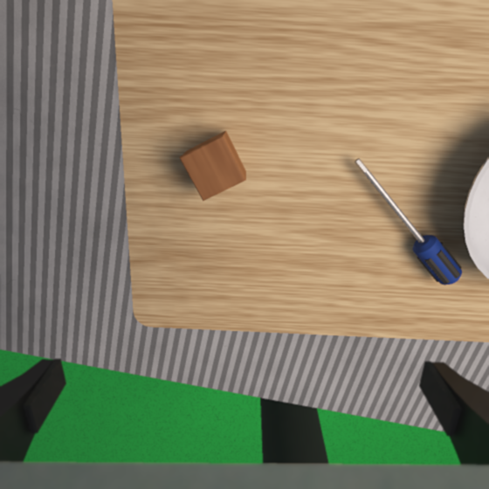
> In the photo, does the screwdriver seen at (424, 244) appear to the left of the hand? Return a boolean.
False
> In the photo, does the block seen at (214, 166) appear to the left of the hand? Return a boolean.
True
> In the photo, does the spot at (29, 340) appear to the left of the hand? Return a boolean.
True
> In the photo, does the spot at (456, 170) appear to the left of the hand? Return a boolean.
False
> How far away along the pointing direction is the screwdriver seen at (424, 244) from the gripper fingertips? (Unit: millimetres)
About 169 mm.
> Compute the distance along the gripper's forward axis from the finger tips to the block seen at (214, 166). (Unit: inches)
About 6.2 in.
